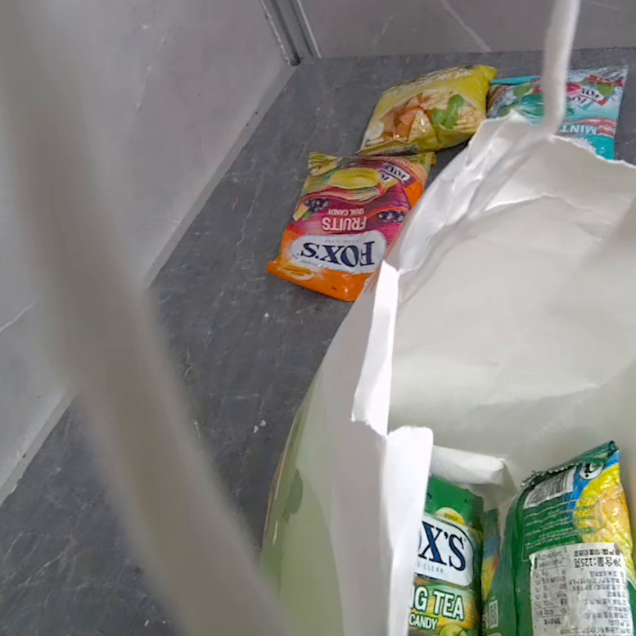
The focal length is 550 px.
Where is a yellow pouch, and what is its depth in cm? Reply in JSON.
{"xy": [426, 110], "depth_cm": 52.2}
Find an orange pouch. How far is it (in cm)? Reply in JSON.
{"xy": [348, 236], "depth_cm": 50.6}
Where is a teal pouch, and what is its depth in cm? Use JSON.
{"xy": [588, 110], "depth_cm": 49.4}
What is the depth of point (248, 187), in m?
0.62
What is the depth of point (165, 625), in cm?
38.6
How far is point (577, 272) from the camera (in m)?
0.21
